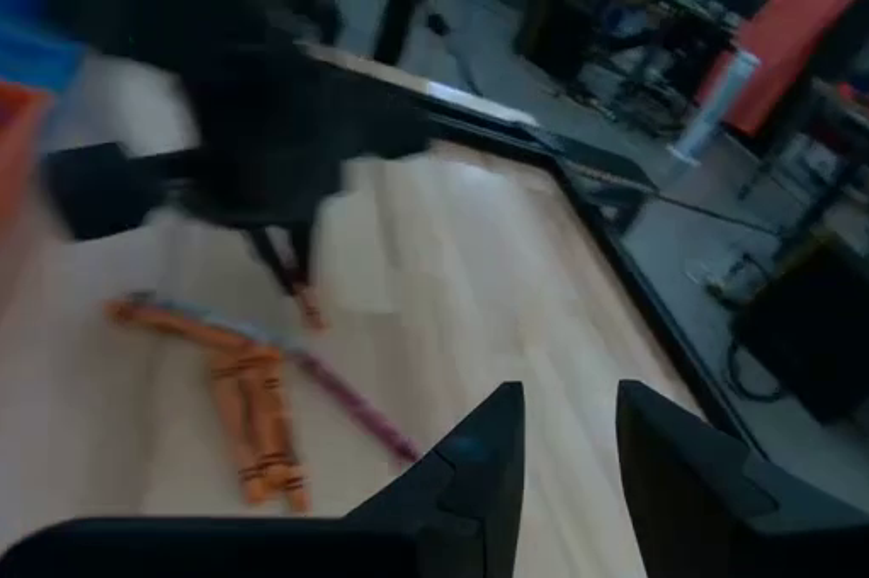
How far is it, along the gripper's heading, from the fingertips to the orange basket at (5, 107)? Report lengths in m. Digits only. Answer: 0.224
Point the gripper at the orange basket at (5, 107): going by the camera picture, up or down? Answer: up
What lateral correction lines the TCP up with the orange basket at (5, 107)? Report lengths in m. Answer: 0.289 left
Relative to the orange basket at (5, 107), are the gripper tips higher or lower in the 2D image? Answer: lower
